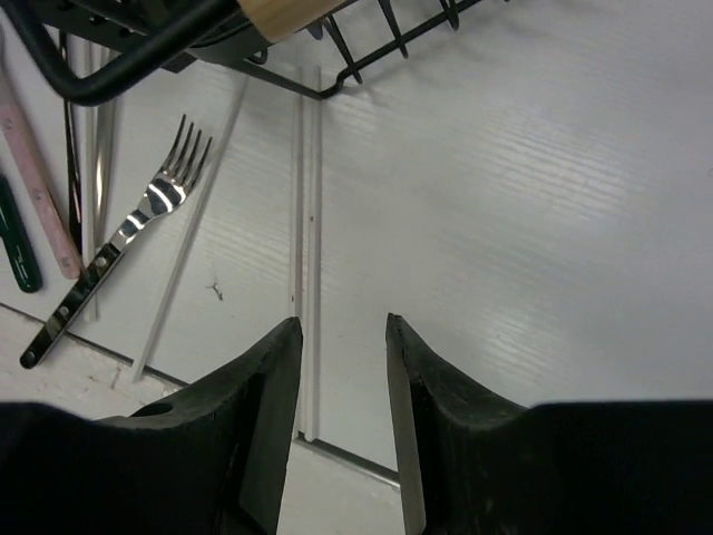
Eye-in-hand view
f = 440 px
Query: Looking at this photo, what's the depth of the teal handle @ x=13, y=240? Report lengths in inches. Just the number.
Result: 11.4
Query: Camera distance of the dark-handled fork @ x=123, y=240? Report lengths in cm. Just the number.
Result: 27.8
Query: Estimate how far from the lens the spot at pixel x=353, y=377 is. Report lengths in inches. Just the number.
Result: 11.0
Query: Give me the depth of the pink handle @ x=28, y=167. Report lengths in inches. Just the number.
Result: 10.8
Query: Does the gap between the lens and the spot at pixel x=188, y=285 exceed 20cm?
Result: yes
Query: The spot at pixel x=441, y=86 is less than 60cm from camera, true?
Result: yes
